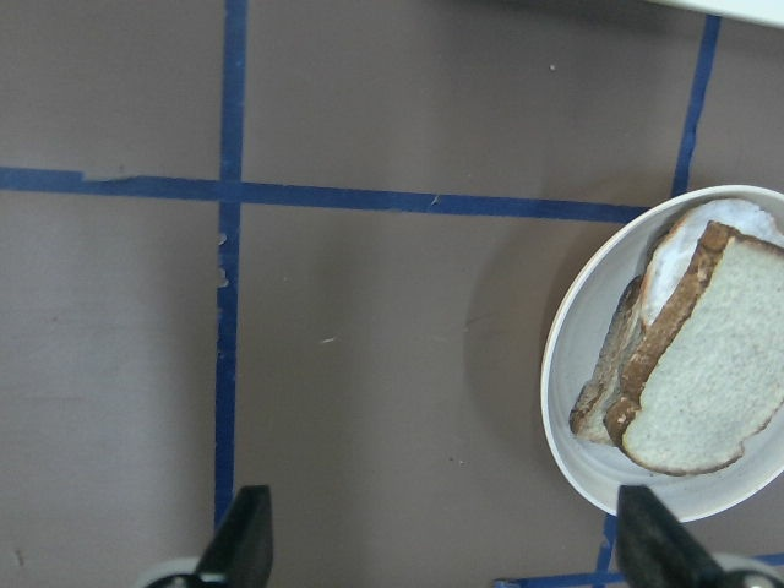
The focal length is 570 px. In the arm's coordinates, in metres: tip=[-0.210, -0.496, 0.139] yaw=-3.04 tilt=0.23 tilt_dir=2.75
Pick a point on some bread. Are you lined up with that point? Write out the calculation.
Bread: at (703, 373)
Spot straight below the gripper: (364, 346)
Gap right in the image ≈ 0.175 m
Gap up in the image ≈ -0.018 m
Image right, in the arm's axes = (cos(yaw), sin(yaw)) = (cos(-3.04), sin(-3.04)) = (-0.995, -0.101)
Image up, in the arm's axes = (-sin(yaw), cos(yaw)) = (0.101, -0.995)
Move = gap right × image right + gap up × image up = 0.175 × (-0.995, -0.101) + (-0.018) × (0.101, -0.995) = (-0.176, 0.000) m
Target = tip + move = (-0.210, -0.496) + (-0.176, 0.000) = (-0.386, -0.496) m
Length of the move = √((-0.176)² + 0.000²) = 0.176 m
Lined up (within 0.02 m)? 0.176 ≥ 0.02, so no
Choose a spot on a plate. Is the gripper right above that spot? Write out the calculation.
Plate: at (594, 468)
Spot straight below the gripper: (364, 346)
Gap right in the image ≈ 0.134 m
Gap up in the image ≈ -0.085 m
Image right, in the arm's axes = (cos(yaw), sin(yaw)) = (cos(-3.04), sin(-3.04)) = (-0.995, -0.101)
Image up, in the arm's axes = (-sin(yaw), cos(yaw)) = (0.101, -0.995)
Move = gap right × image right + gap up × image up = 0.134 × (-0.995, -0.101) + (-0.085) × (0.101, -0.995) = (-0.142, 0.071) m
Target = tip + move = (-0.210, -0.496) + (-0.142, 0.071) = (-0.352, -0.425) m
Length of the move = √((-0.142)² + 0.071²) = 0.159 m
Lined up (within 0.02 m)? 0.159 ≥ 0.02, so no
